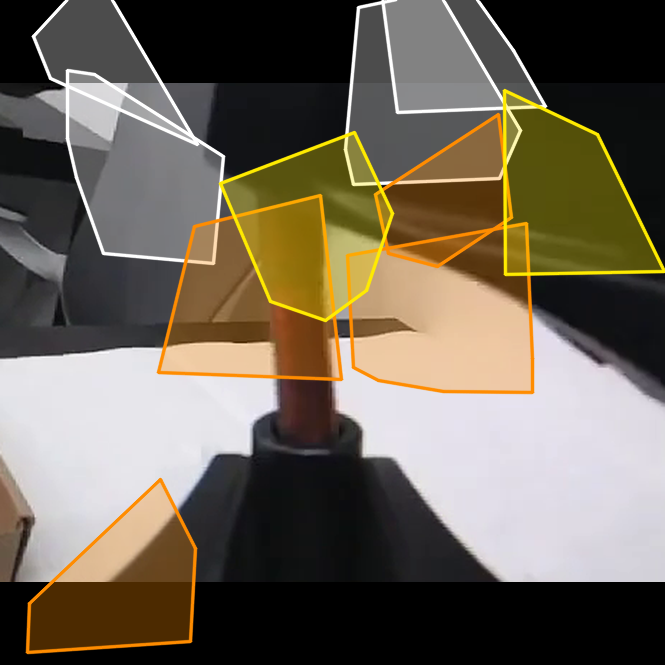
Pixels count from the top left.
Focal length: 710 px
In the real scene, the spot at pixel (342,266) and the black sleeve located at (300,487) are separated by 0.900 meters, point to point.
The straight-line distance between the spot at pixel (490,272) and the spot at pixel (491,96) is 0.020 meters.
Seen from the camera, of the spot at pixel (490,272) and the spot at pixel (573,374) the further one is the spot at pixel (573,374).
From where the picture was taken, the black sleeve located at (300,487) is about 0.102 meters away.
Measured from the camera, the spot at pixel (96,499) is 0.409 meters away.
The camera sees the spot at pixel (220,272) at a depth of 0.943 meters.
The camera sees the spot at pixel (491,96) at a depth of 0.084 meters.
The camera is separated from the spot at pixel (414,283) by 0.924 meters.
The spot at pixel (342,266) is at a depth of 0.995 meters.
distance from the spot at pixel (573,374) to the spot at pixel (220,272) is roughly 0.457 meters
